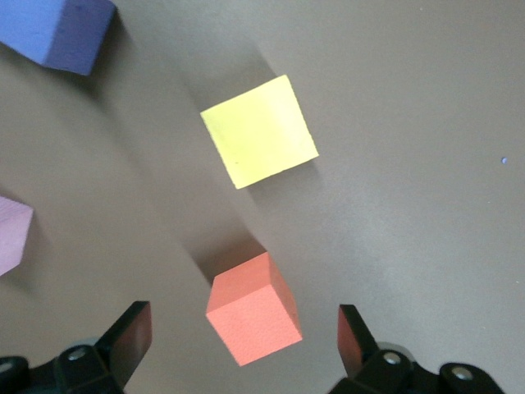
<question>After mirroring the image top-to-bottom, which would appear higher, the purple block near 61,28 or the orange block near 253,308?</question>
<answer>The orange block.</answer>
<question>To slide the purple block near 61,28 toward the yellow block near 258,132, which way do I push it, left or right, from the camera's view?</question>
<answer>Right.</answer>
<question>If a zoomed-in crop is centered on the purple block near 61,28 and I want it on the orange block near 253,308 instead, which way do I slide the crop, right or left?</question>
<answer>Right.</answer>
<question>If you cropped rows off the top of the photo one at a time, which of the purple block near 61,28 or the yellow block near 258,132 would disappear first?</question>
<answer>The purple block.</answer>
